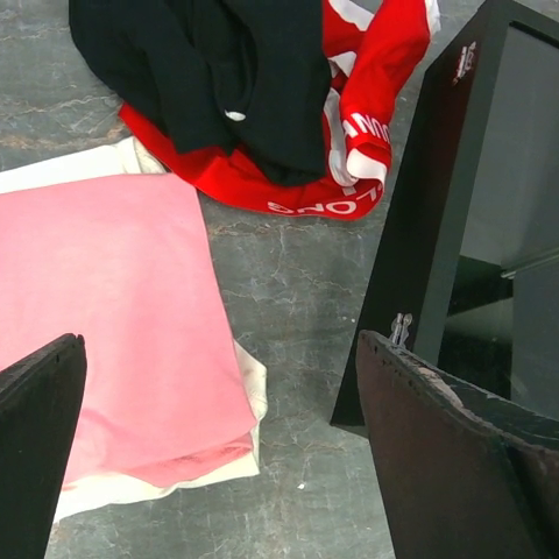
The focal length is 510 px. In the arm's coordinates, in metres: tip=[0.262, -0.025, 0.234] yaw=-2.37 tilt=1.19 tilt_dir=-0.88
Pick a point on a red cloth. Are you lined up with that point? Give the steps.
Red cloth: pixel (390, 41)
Going straight down, the gripper lands at: (167, 393)
Error right in the image: about 0.165 m
Error up in the image: about 0.268 m
Image right, in the arm's axes = (cos(yaw), sin(yaw)) = (cos(-2.37), sin(-2.37)) = (-0.717, -0.697)
Image up, in the arm's axes = (-sin(yaw), cos(yaw)) = (0.697, -0.717)
Move = error right * image right + error up * image up = 0.165 * (-0.717, -0.697) + 0.268 * (0.697, -0.717) = (0.068, -0.307) m
Goal = tip + move = (0.262, -0.025) + (0.068, -0.307) = (0.330, -0.332) m
Distance to move = sqrt(0.068^2 + (-0.307)^2) = 0.314 m
Lined up (within 0.02 m)? 0.314 >= 0.02, so no
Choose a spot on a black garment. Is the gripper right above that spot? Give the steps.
Black garment: pixel (198, 58)
Going straight down, the gripper lands at: (167, 393)
Error right in the image: about 0.014 m
Error up in the image: about 0.237 m
Image right, in the arm's axes = (cos(yaw), sin(yaw)) = (cos(-2.37), sin(-2.37)) = (-0.717, -0.697)
Image up, in the arm's axes = (-sin(yaw), cos(yaw)) = (0.697, -0.717)
Move = error right * image right + error up * image up = 0.014 * (-0.717, -0.697) + 0.237 * (0.697, -0.717) = (0.155, -0.180) m
Goal = tip + move = (0.262, -0.025) + (0.155, -0.180) = (0.417, -0.205) m
Distance to move = sqrt(0.155^2 + (-0.180)^2) = 0.238 m
Lined up (within 0.02 m)? 0.238 >= 0.02, so no
